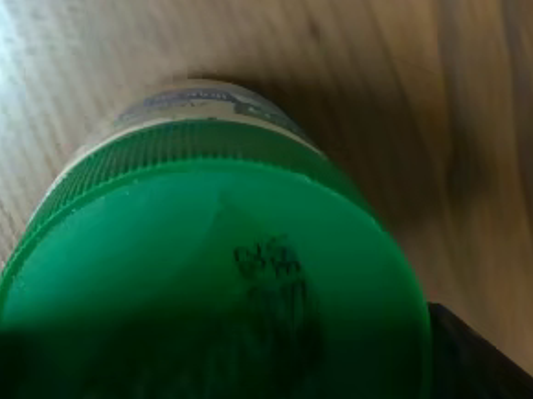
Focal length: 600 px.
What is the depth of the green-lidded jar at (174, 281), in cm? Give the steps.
Real size ~ 5.7 cm
Edge pixels: (0, 281), (414, 281)
Size in pixels = 414 - 0 = 414 px
Depth = focal length * real size / size in pixels = 600 * 5.7 / 414 = 8.3 cm
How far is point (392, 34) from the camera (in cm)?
15.6
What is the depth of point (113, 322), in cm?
8.3
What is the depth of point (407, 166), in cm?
16.4
